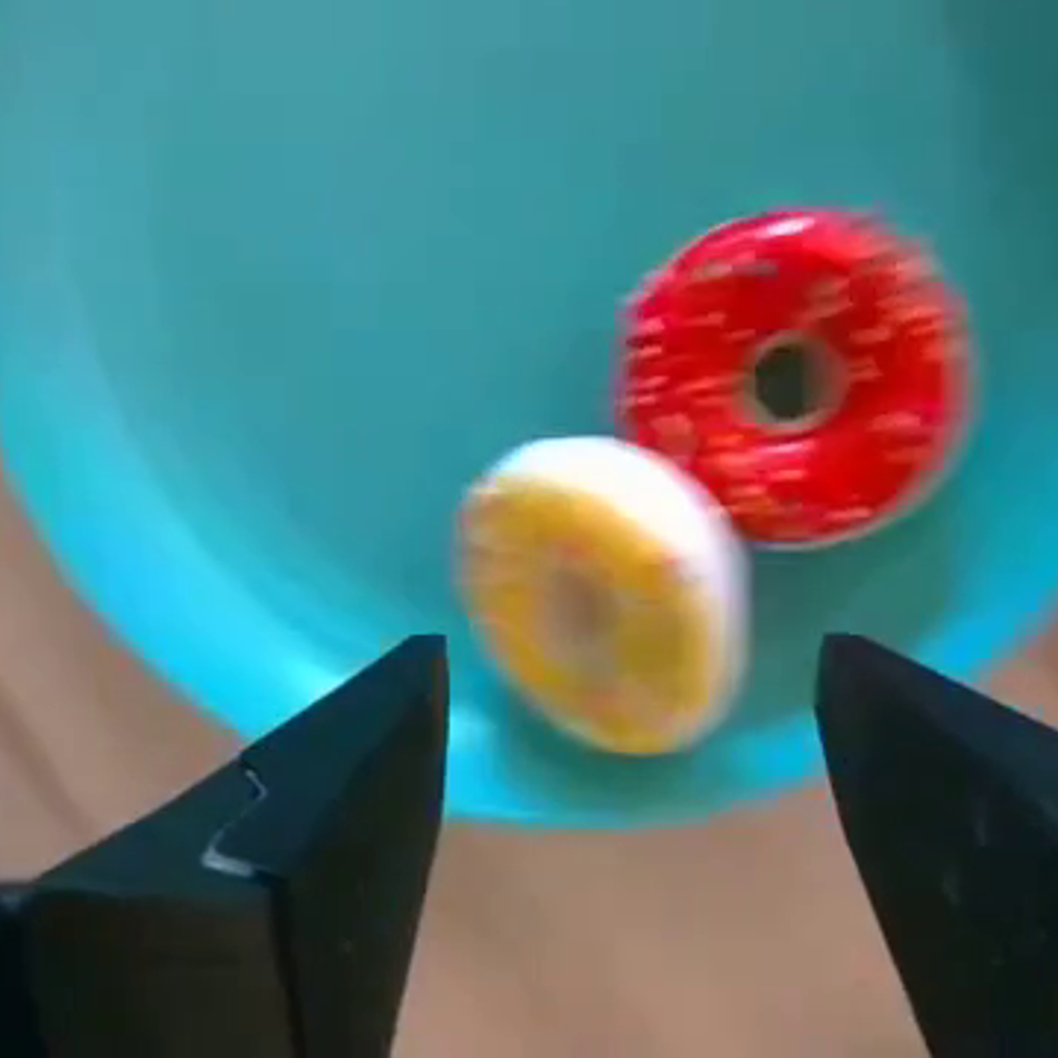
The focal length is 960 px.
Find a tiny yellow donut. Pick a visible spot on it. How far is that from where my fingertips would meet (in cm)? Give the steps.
Where the fingertips would meet: pixel (655, 687), depth ≈ 10.9 cm
Tiny yellow donut: pixel (603, 598), depth ≈ 13.3 cm
Ahead = object depth - fingertip depth = 13.3 - 10.9 = 2.4 cm
Right of the fingertips ≈ -0.5 cm
Down from the fingertips ≈ -0.8 cm
Distance = √(ahead² + right² + down²) = √(2.4² + (-0.5)² + (-0.8)²) = 2.6 cm
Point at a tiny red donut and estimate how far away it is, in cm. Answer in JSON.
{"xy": [794, 374], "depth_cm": 13.8}
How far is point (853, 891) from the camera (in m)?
0.163
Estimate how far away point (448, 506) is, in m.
0.168
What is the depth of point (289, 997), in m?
0.058
